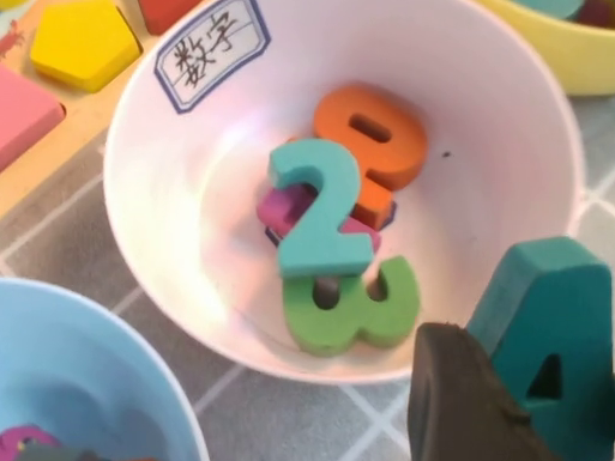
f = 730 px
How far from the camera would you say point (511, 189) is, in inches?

Looks like 8.5 inches.

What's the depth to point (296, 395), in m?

0.210 metres.

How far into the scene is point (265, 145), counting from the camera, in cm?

Somewhere near 24.3 centimetres.

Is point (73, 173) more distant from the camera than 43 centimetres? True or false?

false

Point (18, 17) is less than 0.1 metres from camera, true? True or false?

false

